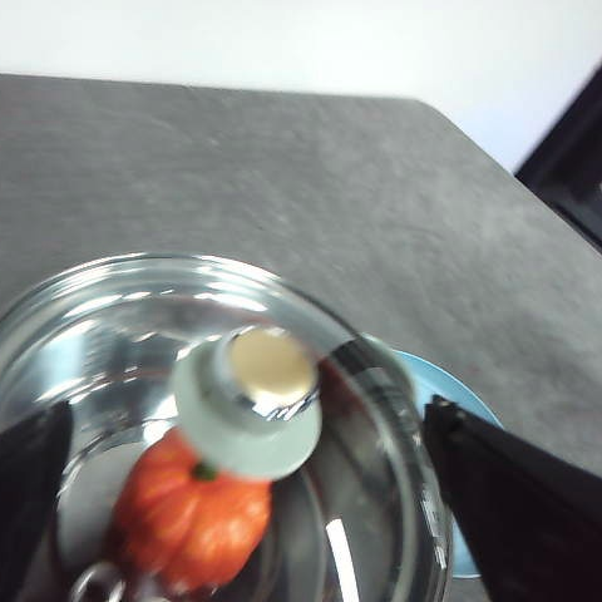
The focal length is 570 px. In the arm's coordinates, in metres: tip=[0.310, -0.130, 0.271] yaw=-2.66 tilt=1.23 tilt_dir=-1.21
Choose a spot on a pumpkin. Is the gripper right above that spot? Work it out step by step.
Pumpkin: at (192, 521)
Where the gripper would land: below the picture
Error right in the picture: about 0.021 m
Error up in the picture: about 0.053 m
Picture right, in the arm's axes = (cos(yaw), sin(yaw)) = (cos(-2.66), sin(-2.66)) = (-0.886, -0.463)
Picture up, in the arm's axes = (-sin(yaw), cos(yaw)) = (0.463, -0.886)
Move = error right * picture right + error up * picture up = 0.021 * (-0.886, -0.463) + 0.053 * (0.463, -0.886) = (0.006, -0.057) m
Target = tip + move = (0.310, -0.130) + (0.006, -0.057) = (0.316, -0.187) m
Length of the move = sqrt(0.006^2 + (-0.057)^2) = 0.057 m
Lined up (within 0.02 m)? 0.057 >= 0.02, so no
